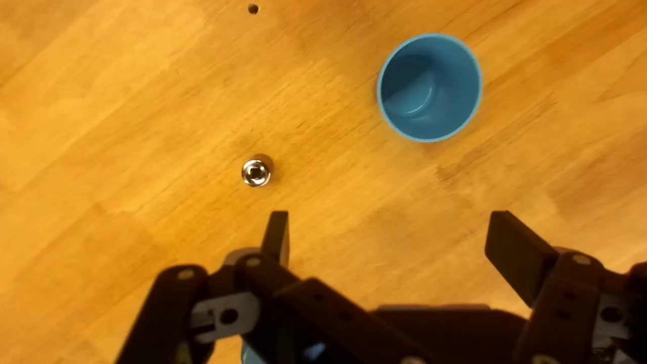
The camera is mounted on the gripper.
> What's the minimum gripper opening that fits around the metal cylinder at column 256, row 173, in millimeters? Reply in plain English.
Measured across, the metal cylinder at column 256, row 173 comes to 29 mm.
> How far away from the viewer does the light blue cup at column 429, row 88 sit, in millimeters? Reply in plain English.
The light blue cup at column 429, row 88 sits 347 mm from the camera.
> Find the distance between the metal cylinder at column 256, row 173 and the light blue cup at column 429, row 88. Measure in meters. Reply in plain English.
The vector from the metal cylinder at column 256, row 173 to the light blue cup at column 429, row 88 has a length of 0.182 m.
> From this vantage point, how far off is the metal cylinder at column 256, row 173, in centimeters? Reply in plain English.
The range from the camera to the metal cylinder at column 256, row 173 is 35.5 cm.
